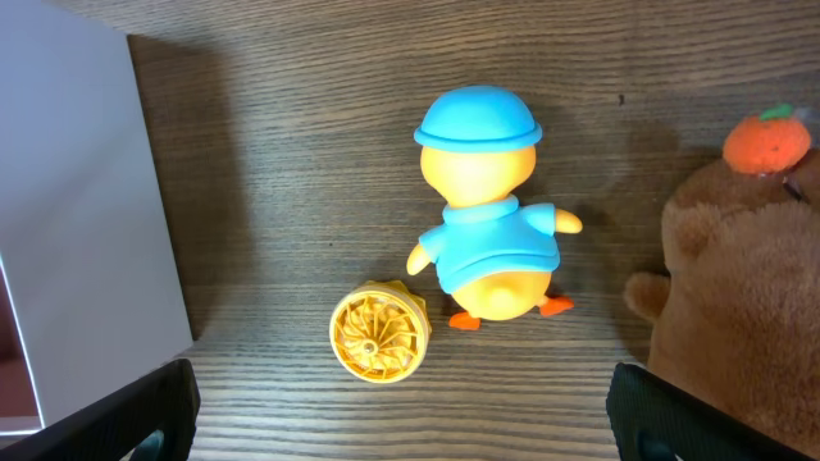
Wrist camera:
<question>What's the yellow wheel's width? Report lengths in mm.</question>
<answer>52 mm</answer>
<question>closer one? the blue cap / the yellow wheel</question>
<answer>the blue cap</answer>
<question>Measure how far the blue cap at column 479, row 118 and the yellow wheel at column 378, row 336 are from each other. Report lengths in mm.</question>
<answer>115 mm</answer>
